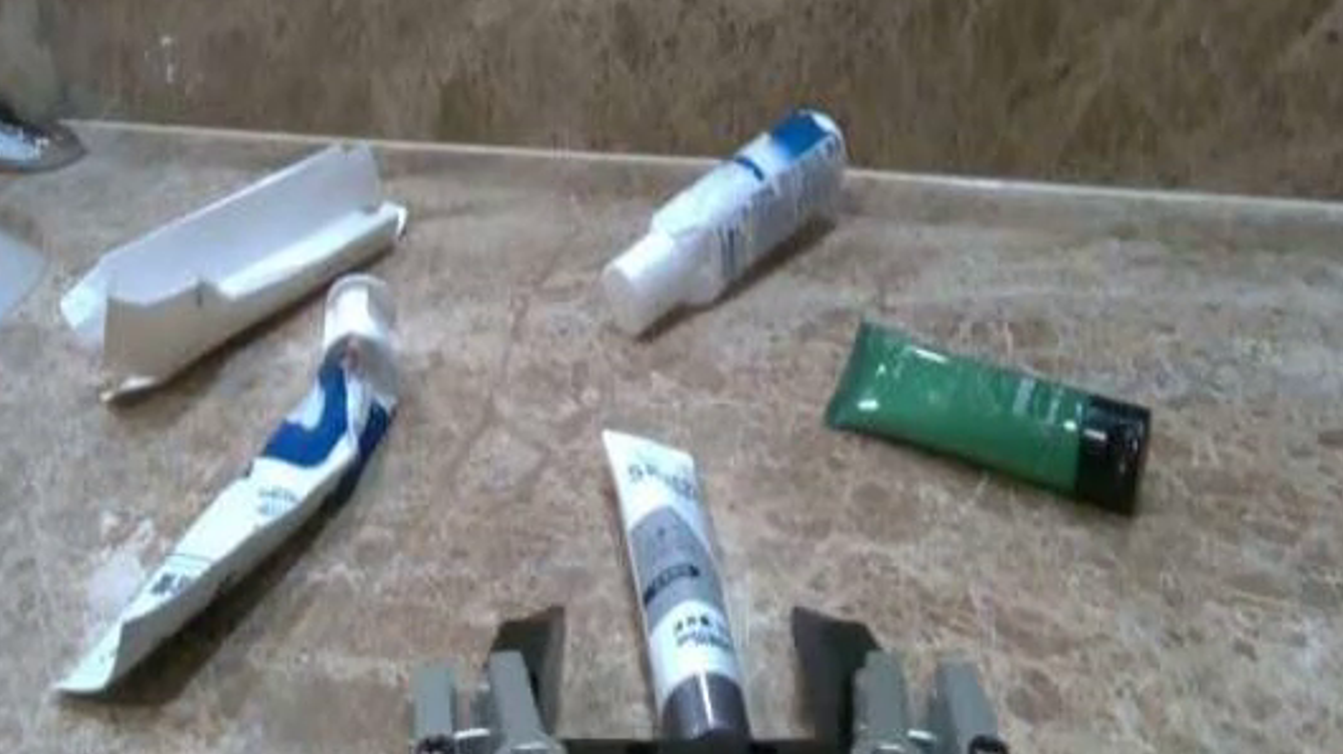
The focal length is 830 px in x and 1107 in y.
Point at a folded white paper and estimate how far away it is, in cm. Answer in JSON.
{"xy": [229, 262], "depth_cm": 38.0}
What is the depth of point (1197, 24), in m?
0.383
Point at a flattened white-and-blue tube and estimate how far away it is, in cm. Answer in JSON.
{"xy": [252, 503], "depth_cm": 27.9}
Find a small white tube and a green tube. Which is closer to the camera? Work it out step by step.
Small white tube: at (666, 559), depth ~ 23.2 cm
Green tube: at (981, 417), depth ~ 27.0 cm
Compare the depths: 23.2 < 27.0
Closer to the camera: small white tube
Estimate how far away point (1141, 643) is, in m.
0.221
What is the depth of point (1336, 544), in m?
0.239
